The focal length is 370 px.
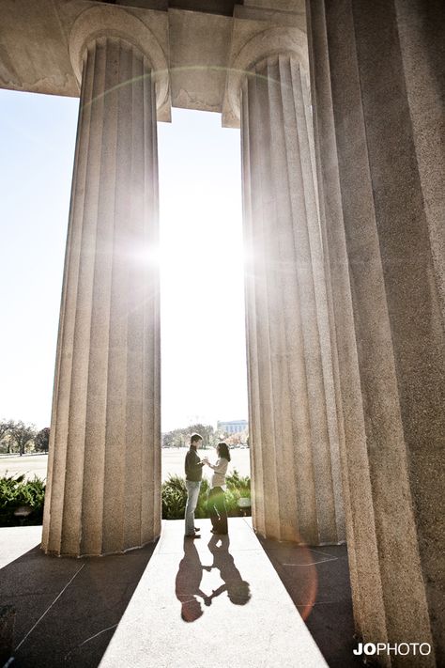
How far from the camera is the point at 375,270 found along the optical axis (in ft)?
15.2

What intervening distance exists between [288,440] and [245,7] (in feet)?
52.6

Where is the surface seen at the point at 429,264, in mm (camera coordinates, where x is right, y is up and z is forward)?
(2296, 771, 4133)

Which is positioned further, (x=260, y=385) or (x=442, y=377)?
(x=260, y=385)

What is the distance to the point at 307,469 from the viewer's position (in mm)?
10656

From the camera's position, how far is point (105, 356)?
10.8 meters

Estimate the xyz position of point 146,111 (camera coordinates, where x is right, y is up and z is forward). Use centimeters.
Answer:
(-290, 853, 1428)

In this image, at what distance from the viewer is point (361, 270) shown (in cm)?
479

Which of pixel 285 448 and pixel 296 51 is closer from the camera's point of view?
pixel 285 448

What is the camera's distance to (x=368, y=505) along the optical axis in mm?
4512

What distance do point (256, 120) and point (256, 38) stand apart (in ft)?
11.3

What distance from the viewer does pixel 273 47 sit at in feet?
47.5

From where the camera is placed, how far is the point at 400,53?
15.5 feet

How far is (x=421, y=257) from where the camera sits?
4.20 metres

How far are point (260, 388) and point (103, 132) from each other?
10248 mm

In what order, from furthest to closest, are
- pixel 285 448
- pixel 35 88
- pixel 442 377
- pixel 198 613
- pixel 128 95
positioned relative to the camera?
pixel 35 88, pixel 128 95, pixel 285 448, pixel 198 613, pixel 442 377

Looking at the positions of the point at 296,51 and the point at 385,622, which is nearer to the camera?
the point at 385,622

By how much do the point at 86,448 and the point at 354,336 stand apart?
813 centimetres

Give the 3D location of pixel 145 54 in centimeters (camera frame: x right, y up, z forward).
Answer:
(-301, 1098, 1467)

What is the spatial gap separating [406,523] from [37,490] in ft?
48.3

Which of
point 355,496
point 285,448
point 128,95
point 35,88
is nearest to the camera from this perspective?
point 355,496

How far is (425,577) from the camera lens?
3.76 metres

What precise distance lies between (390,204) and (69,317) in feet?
31.3
